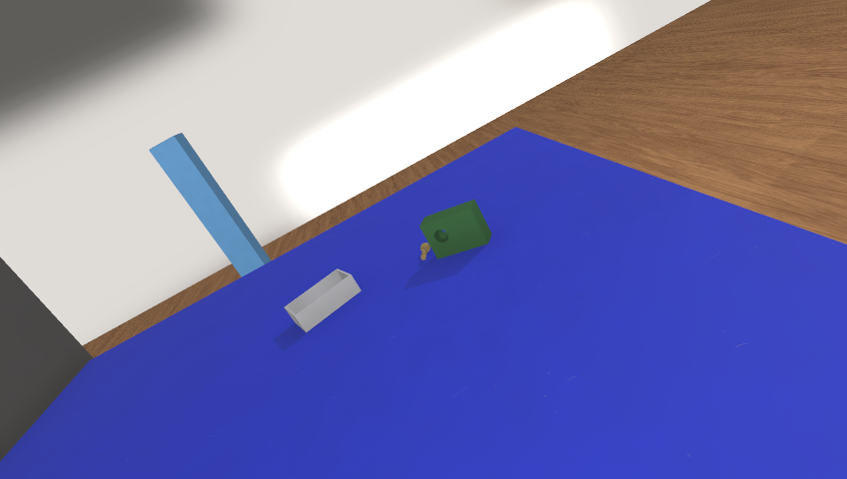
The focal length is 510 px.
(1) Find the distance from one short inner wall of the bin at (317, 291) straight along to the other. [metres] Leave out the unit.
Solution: 0.073
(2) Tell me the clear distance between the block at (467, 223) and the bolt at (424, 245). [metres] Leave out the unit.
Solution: 0.014
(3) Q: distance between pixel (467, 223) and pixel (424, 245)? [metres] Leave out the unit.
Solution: 0.081
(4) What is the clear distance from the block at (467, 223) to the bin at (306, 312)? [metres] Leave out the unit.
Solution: 0.100
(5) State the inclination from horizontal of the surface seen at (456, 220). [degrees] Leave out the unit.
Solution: 89
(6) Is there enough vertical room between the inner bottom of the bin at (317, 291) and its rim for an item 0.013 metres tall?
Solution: yep
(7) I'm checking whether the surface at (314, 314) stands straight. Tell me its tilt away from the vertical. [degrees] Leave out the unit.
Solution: 0
